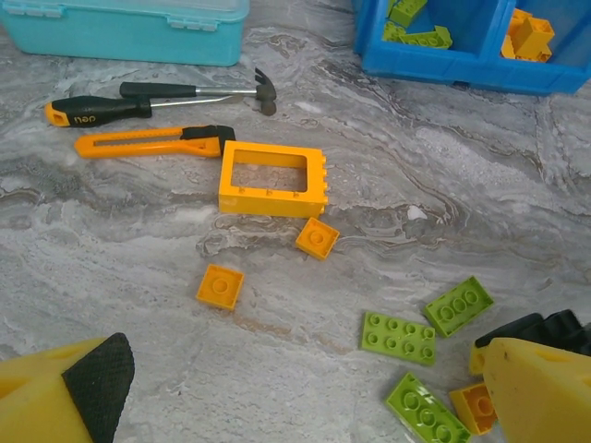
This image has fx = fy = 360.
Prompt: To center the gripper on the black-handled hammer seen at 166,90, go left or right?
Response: left

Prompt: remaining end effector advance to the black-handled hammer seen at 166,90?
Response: ~0.353 m

